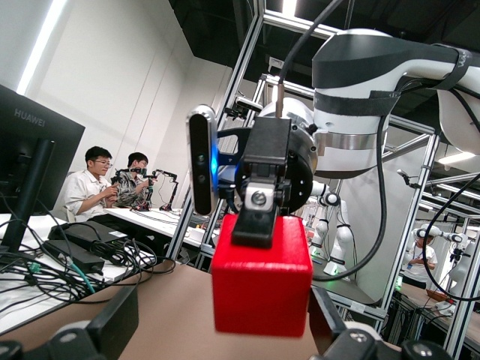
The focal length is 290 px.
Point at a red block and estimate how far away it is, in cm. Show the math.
Pixel: (260, 284)
Opposite edges: (212, 274), (311, 277)
Size in pixels = √((311 − 212)² + (277 − 274)²) = 99 px
Real size ≈ 5.1 cm
Distance from the camera = focal length × real size / size in pixels = 290 × 5.1 / 99 = 14.9 cm
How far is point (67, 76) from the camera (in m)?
2.887
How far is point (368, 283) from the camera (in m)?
2.178
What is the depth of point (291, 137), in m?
0.284
